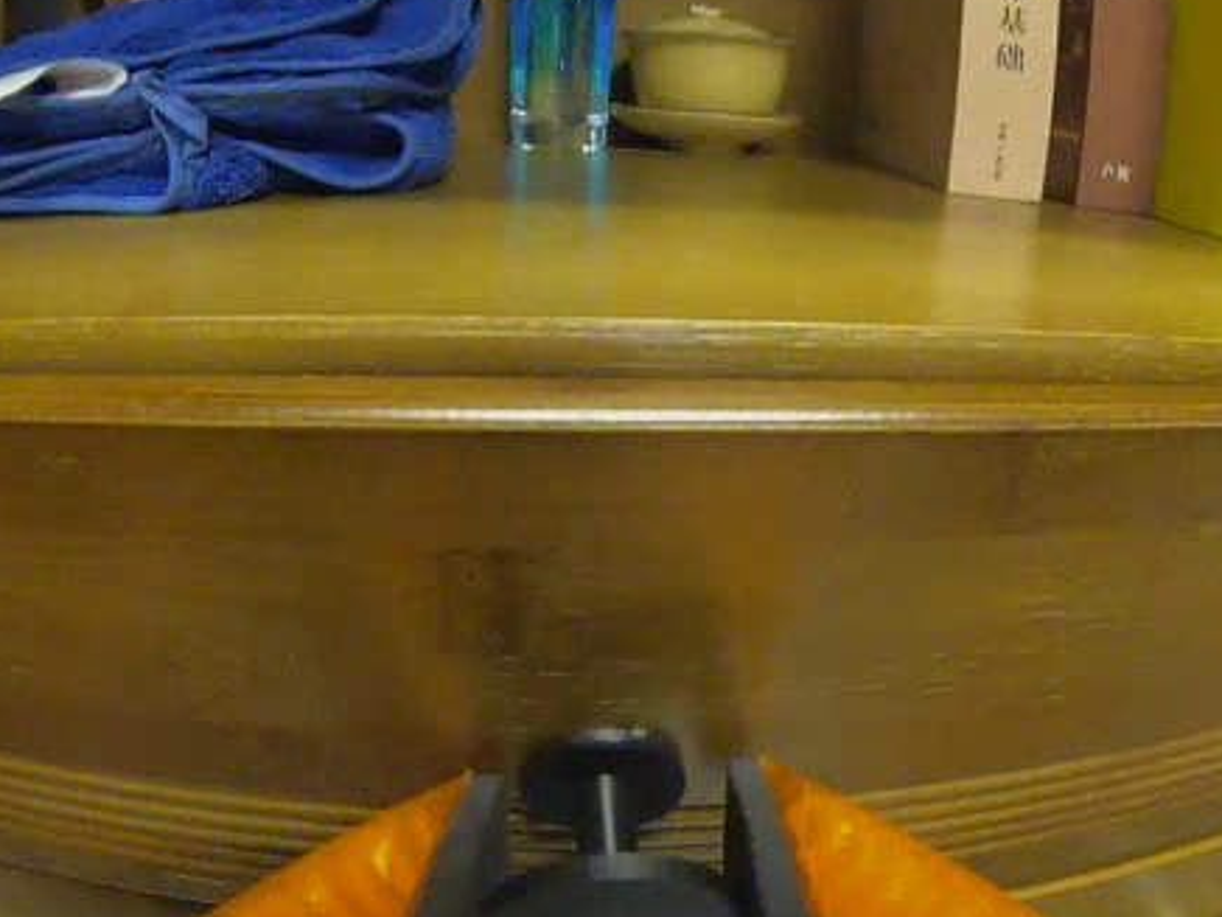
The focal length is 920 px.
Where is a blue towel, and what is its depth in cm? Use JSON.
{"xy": [278, 71], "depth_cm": 21.7}
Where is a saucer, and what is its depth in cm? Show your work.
Position in the image: (702, 127)
Opposite edges: (622, 125), (787, 134)
Size in pixels = √((787 − 622)² + (134 − 125)²) = 165 px
Actual size ≈ 7.5 cm
Depth = focal length × actual size / size in pixels = 920 × 7.5 / 165 = 41.8 cm
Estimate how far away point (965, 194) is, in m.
0.309
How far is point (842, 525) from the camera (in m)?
0.133
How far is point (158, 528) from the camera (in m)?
0.126
